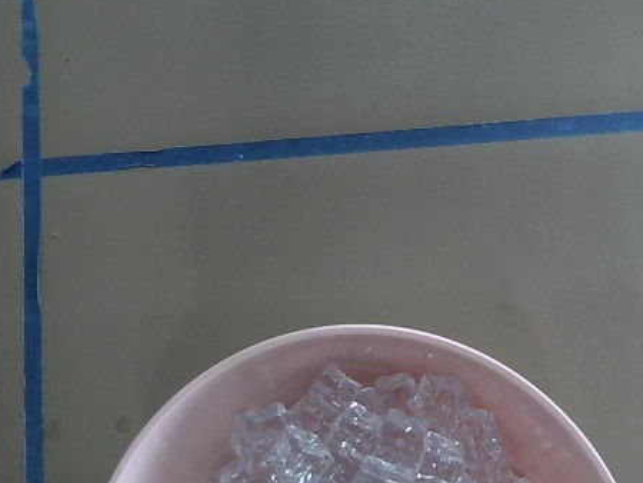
Does the spot at (382, 302) sit beyond the 500 millimetres mark from the camera?
no
Does the spot at (517, 353) sit beyond the 500 millimetres mark from the camera?
no
Does the spot at (319, 197) sit beyond the 540 millimetres mark from the camera?
no
Does the spot at (635, 103) sit beyond the 600 millimetres mark from the camera?
no
Does the spot at (400, 439) sit beyond the 170 millimetres mark from the camera?
yes
Does the spot at (465, 323) sit beyond the 500 millimetres mark from the camera?
no
What distance separates the spot at (347, 197) from the camera? I need it in mm.
346 millimetres, roughly.
How far off is the spot at (382, 302) from the spot at (635, 103)? I need it in mm.
approx 165 millimetres
